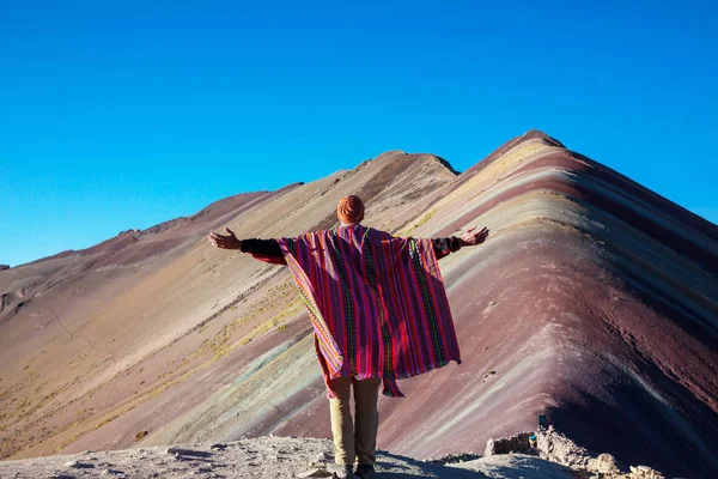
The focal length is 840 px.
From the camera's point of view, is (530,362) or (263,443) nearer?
(263,443)

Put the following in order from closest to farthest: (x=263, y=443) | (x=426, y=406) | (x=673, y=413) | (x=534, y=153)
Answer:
(x=263, y=443)
(x=673, y=413)
(x=426, y=406)
(x=534, y=153)

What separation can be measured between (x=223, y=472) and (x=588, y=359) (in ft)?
18.9

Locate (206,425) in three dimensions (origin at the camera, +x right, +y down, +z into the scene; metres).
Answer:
(-3.54, 4.32, 19.61)

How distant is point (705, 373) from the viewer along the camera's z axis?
1152 centimetres

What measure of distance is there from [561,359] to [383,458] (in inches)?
157

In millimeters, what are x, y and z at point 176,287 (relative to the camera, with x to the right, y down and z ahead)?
(-11766, 3125, 54469)

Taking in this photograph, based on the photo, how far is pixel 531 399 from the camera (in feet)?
29.9

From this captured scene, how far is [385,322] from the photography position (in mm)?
5754

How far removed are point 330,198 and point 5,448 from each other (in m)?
26.9

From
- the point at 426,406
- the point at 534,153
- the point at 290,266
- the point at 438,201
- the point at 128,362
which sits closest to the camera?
the point at 290,266

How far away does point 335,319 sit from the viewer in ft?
18.3

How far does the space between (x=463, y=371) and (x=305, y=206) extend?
43455 mm

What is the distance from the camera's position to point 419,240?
5.93 m

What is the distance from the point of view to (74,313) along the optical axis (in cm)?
6078

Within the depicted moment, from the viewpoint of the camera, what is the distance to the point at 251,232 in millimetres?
57594

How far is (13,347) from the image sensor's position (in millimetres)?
54438

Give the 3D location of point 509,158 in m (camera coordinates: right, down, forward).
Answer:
(5.58, -3.00, 31.39)

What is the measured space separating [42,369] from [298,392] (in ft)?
112

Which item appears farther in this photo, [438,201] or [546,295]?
[438,201]

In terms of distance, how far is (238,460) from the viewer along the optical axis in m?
6.03

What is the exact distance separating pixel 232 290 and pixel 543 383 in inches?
1451

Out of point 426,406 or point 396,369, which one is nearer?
point 396,369
